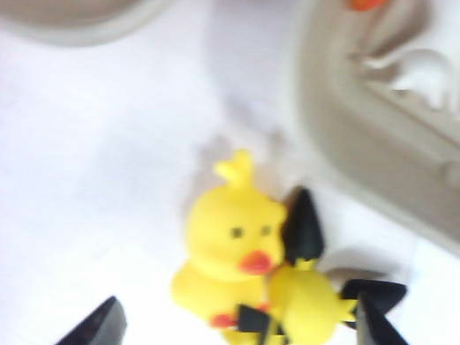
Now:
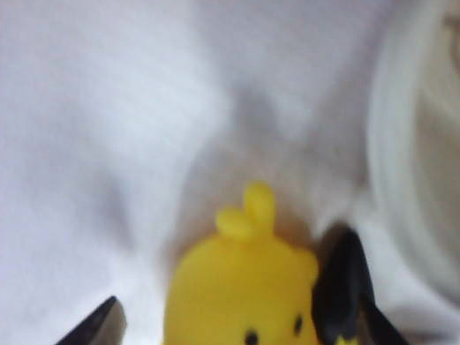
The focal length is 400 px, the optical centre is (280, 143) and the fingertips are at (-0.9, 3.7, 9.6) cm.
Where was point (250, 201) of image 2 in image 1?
[237, 159]
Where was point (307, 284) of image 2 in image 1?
[276, 217]
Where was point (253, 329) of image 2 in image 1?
[235, 227]
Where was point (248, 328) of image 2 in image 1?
[232, 227]
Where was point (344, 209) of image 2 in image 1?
[302, 177]
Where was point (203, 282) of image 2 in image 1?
[207, 205]
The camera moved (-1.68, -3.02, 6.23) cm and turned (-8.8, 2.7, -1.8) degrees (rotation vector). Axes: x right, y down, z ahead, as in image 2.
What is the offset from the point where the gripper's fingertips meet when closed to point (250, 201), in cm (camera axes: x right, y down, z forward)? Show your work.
Match in image 1: (237, 159)
Lens distortion: small
Corrected for the turn = (237, 159) rotated by (8.8, -2.7, 1.8) degrees = (218, 96)
Parallax in y = 96 - 201 = -105 px
Pixels from centre = 96 - 143 = -47 px
Depth = (focal length · move down - pixels from centre · move ahead) / parallax = (400 · (-3.02) - (-47) · 6.23) / (-105) = (-1208 - (-292.81)) / (-105) = -915.19 / (-105) = 8.7 cm
Right of the camera = (x - centre x) · depth / focal length = (250 - 280) · 8.7 / 400 = -0.7 cm
Down from the camera = (y - centre y) · depth / focal length = (201 - 143) · 8.7 / 400 = 1.3 cm
Offset = (right, down, depth) - fingertips = (-0.7, 1.3, 8.7) - (-0.9, 3.7, 9.6) = (0.2, -2.4, -0.9) cm
Between the fingers? no
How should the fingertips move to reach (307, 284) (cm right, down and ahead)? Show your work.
Match in image 1: (276, 217)
Lens distortion: small
Corrected for the turn = (276, 217) rotated by (8.8, -2.7, 1.8) degrees = (256, 154)
Parallax in y = 154 - 284 = -130 px
Pixels from centre = 154 - 143 = 11 px
Depth = (focal length · move down - pixels from centre · move ahead) / parallax = (400 · (-3.02) - 11 · 6.23) / (-130) = (-1208 - 68.53) / (-130) = -1276.53 / (-130) = 9.8 cm
Right of the camera = (x - centre x) · depth / focal length = (307 - 280) · 9.8 / 400 = 0.7 cm
Down from the camera = (y - centre y) · depth / focal length = (284 - 143) · 9.8 / 400 = 3.5 cm
Offset = (right, down, depth) - fingertips = (0.7, 3.5, 9.8) - (-0.9, 3.7, 9.6) = (1.6, -0.2, 0.2) cm
Between the fingers? yes
